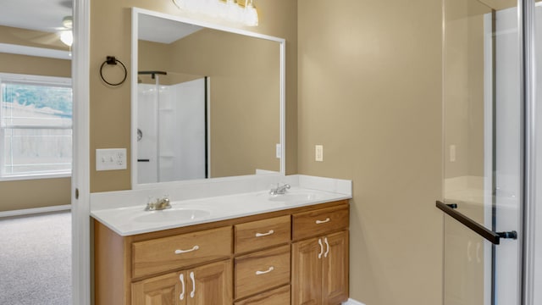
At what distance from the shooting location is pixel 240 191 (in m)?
2.64

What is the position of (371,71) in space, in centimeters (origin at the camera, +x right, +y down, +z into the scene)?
(66, -53, 239)

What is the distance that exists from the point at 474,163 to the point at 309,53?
68.1 inches

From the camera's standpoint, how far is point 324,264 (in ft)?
7.83

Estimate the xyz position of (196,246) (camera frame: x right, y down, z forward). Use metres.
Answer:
(-0.37, 0.46, 1.78)

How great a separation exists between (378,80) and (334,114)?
16.3 inches

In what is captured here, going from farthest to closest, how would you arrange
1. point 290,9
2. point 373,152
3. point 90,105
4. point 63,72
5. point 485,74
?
point 63,72
point 290,9
point 373,152
point 90,105
point 485,74

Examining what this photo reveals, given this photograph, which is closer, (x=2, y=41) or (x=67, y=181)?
(x=2, y=41)

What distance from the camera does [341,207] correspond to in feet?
8.20

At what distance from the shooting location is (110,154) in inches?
80.5

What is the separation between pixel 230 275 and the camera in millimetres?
1912

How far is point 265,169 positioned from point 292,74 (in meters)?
0.81

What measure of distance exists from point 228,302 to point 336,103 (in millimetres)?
1516

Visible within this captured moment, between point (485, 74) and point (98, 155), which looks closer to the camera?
point (485, 74)

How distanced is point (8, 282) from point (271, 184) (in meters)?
2.47

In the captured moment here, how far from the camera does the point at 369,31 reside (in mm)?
2406

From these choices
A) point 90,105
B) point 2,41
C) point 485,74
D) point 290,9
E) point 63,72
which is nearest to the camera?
point 485,74

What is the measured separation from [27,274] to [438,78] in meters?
3.76

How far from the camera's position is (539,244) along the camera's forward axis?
99 cm

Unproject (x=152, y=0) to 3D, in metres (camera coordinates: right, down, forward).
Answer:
(-0.72, -0.92, 2.19)

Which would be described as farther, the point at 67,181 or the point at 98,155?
the point at 67,181

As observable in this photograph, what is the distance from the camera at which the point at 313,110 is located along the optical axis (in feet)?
9.20

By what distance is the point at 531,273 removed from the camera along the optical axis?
3.33 feet
